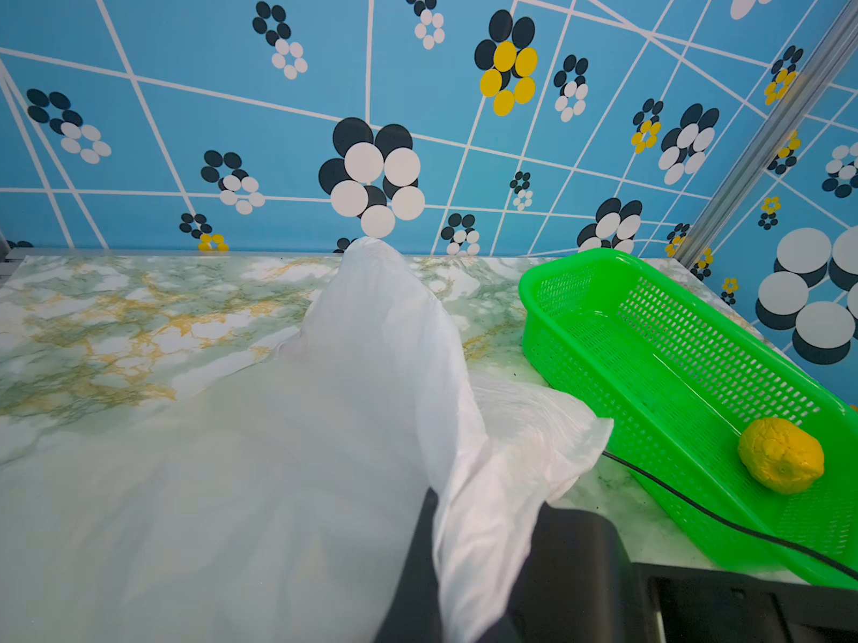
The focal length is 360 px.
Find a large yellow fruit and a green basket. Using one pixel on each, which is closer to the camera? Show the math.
Large yellow fruit: at (780, 451), depth: about 39.2 cm
Green basket: at (626, 342), depth: about 54.9 cm
Comparison: 39.2 < 54.9
Answer: large yellow fruit
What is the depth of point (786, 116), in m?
0.655
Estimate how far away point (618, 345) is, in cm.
54.1
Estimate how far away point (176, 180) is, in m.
0.459
